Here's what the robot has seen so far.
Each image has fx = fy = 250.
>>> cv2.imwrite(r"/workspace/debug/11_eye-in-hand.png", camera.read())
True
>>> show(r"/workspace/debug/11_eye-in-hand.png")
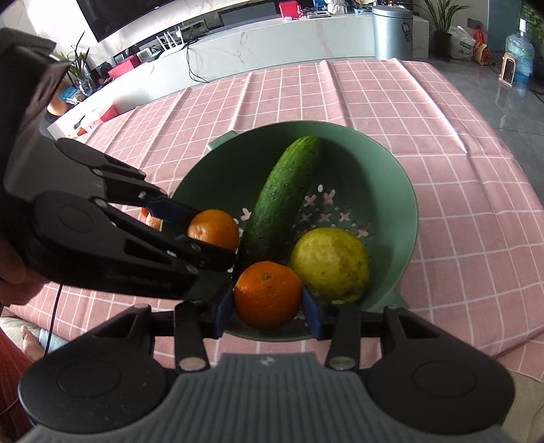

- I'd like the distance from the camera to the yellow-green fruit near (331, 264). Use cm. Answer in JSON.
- {"answer_cm": 16.7}
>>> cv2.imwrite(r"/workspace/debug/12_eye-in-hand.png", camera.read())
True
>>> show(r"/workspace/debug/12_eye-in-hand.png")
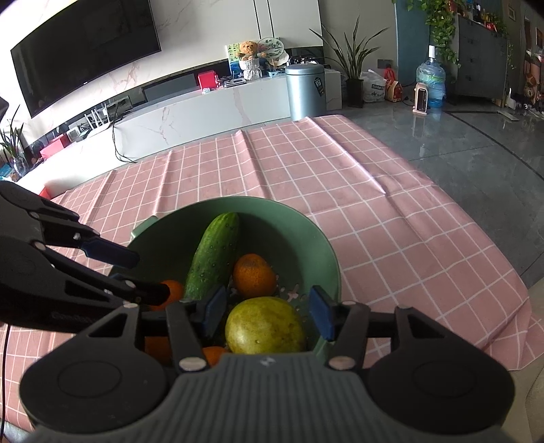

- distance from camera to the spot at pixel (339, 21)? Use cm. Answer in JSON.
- {"answer_cm": 146.3}
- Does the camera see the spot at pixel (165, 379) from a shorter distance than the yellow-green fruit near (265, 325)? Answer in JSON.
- {"answer": true}
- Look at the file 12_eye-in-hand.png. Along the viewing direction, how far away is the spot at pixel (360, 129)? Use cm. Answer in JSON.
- {"answer_cm": 51.4}
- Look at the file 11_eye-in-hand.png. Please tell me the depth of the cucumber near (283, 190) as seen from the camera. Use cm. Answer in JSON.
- {"answer_cm": 21.2}
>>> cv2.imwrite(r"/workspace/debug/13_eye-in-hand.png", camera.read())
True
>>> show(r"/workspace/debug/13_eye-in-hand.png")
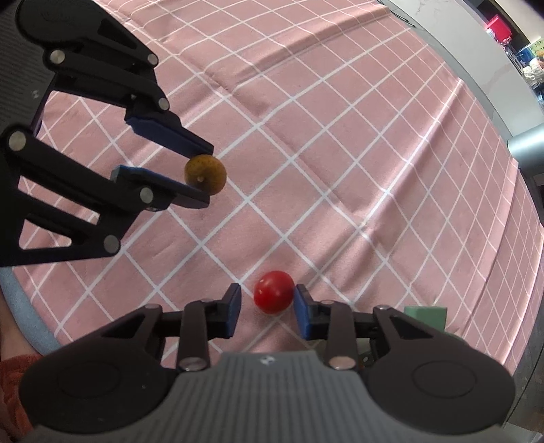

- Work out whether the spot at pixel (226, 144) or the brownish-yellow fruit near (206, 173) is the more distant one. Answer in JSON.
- {"answer": "spot at pixel (226, 144)"}
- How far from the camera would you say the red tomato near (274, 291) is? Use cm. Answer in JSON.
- {"answer_cm": 13.5}
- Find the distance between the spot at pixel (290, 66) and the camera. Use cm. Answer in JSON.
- {"answer_cm": 19.4}
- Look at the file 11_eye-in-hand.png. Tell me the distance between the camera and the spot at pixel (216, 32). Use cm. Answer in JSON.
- {"answer_cm": 141.1}
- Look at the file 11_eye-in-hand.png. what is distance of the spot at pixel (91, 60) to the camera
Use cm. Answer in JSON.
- {"answer_cm": 147.6}
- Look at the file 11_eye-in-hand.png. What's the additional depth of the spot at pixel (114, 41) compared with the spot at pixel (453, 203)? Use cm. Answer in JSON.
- {"answer_cm": 113.6}
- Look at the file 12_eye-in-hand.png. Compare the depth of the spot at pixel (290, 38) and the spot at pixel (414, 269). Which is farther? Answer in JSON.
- {"answer": "spot at pixel (290, 38)"}
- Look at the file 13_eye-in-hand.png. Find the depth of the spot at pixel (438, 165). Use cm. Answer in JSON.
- {"answer_cm": 21.0}
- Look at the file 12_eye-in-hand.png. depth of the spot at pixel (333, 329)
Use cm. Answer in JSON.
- {"answer_cm": 9.0}
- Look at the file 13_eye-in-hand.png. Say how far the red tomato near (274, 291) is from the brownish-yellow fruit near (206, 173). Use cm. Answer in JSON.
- {"answer_cm": 7.1}
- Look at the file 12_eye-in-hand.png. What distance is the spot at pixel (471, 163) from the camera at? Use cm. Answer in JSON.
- {"answer_cm": 107.5}
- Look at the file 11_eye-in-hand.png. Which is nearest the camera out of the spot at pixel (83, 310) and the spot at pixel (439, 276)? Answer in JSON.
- {"answer": "spot at pixel (439, 276)"}
